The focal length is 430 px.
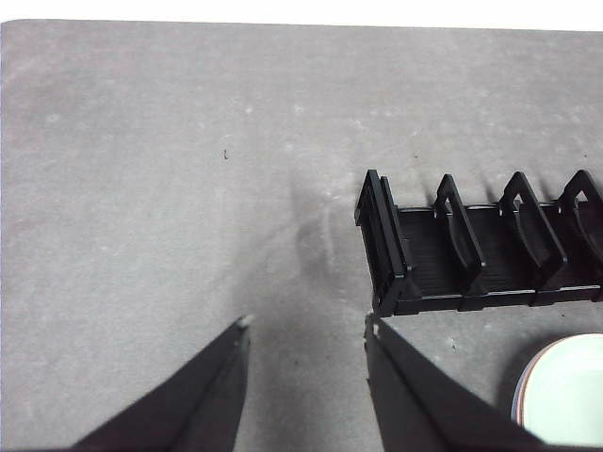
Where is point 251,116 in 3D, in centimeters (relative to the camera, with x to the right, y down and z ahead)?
(-7.5, -14.4, 55.7)

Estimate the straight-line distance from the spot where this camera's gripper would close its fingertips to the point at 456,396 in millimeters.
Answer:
51

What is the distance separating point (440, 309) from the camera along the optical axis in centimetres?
41.4

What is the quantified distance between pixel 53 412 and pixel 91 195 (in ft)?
0.733

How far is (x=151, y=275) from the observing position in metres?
0.416

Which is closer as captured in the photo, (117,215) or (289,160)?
(117,215)

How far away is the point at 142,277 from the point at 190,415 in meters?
0.366

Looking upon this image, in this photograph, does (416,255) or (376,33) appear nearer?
(416,255)

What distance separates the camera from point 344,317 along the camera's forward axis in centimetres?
40.4

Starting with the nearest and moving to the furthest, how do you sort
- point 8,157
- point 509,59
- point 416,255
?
point 416,255 → point 8,157 → point 509,59

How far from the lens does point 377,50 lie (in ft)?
2.175

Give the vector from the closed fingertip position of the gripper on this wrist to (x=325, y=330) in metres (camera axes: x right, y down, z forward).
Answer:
(0.015, 0.067, 0.273)

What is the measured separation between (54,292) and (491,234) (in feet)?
1.439

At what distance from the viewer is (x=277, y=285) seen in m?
0.419

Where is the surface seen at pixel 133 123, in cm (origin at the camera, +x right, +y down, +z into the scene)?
(-21.8, -12.8, 53.4)

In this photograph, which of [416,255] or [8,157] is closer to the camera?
[416,255]

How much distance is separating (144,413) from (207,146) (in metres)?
0.473

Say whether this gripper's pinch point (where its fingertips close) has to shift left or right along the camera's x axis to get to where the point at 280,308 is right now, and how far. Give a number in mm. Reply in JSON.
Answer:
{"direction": "left", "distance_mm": 28}

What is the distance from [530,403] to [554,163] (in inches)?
12.71

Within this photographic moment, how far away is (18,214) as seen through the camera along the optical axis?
44.6cm

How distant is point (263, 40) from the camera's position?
25.83 inches

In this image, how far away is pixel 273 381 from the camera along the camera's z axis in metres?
0.367

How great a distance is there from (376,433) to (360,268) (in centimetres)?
15.3

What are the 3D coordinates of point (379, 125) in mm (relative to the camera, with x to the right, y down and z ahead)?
(93, -133, 564)

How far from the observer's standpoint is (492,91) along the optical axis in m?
0.622

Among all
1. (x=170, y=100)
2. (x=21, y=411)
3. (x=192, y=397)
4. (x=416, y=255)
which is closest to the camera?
(x=192, y=397)

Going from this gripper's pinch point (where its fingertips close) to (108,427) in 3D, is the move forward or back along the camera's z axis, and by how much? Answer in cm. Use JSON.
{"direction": "back", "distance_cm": 5.1}
